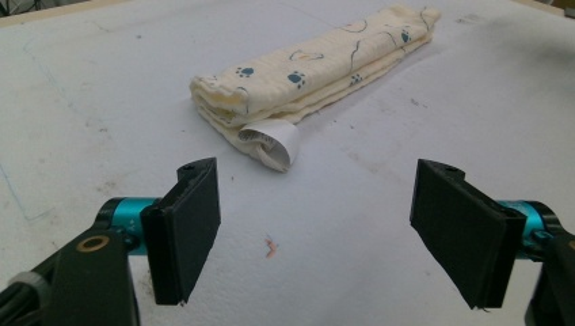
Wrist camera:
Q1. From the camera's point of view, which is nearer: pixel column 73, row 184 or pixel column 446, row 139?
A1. pixel column 73, row 184

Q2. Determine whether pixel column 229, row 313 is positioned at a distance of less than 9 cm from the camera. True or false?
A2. false

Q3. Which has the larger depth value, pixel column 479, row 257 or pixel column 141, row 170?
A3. pixel column 141, row 170

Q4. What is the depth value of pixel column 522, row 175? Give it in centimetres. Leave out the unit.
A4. 21.2

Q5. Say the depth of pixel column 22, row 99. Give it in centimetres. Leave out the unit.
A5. 22.6

